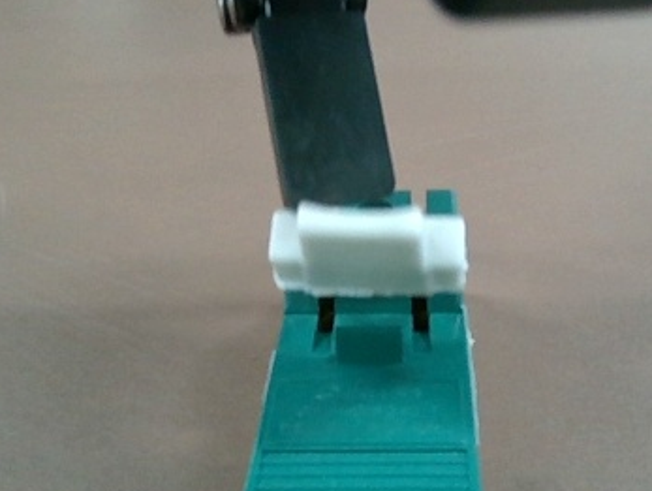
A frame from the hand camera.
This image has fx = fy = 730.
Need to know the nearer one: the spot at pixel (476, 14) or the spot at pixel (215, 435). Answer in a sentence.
Of the spot at pixel (215, 435) and the spot at pixel (476, 14), the one nearer the lens is the spot at pixel (476, 14).
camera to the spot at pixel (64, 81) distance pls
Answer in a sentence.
In camera coordinates, the spot at pixel (64, 81) has a depth of 43.4 centimetres.
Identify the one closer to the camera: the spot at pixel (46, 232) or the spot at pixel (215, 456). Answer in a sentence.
The spot at pixel (46, 232) and the spot at pixel (215, 456) differ in depth, and the closer of them is the spot at pixel (215, 456).
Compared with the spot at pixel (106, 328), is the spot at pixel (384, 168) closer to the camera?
Yes.
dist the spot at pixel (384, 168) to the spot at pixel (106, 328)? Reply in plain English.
Straight-line distance, the spot at pixel (384, 168) to the spot at pixel (106, 328): 11.1 centimetres.
